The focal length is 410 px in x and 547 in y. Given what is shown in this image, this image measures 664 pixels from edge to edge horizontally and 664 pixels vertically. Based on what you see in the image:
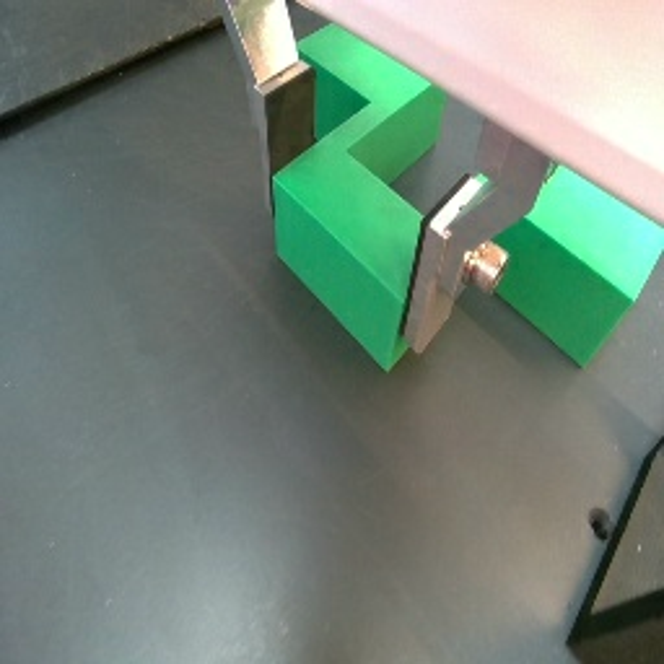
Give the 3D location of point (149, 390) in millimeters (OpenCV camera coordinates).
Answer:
(-60, 14, 139)

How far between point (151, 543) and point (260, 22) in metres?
0.132

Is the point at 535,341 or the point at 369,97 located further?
the point at 369,97

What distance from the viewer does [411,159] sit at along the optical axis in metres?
0.206

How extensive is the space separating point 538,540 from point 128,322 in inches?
5.90

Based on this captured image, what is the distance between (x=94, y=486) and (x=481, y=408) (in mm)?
127

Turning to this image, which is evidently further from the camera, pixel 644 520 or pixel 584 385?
pixel 584 385

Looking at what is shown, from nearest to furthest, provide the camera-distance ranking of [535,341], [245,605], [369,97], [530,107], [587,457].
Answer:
[530,107] → [245,605] → [587,457] → [535,341] → [369,97]

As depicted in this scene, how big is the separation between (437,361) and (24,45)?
0.224 meters

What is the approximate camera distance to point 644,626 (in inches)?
3.31

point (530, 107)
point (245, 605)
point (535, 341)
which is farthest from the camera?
point (535, 341)

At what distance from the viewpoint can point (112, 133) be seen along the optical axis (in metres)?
0.203

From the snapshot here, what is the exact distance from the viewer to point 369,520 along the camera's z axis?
0.122 m

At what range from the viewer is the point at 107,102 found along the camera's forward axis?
0.707 ft

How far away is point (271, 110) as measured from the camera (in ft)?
0.478

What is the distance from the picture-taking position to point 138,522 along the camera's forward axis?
119mm

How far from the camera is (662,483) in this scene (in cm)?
12.4

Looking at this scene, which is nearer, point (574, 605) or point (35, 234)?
point (574, 605)

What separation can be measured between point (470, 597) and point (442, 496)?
2.2cm

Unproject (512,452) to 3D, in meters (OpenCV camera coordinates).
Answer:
(0.063, 0.029, 0.134)

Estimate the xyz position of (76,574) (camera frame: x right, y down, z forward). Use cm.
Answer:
(-6.9, 5.0, 11.3)

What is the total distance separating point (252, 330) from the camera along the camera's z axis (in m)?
0.152

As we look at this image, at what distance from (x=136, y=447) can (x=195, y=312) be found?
1.71 inches
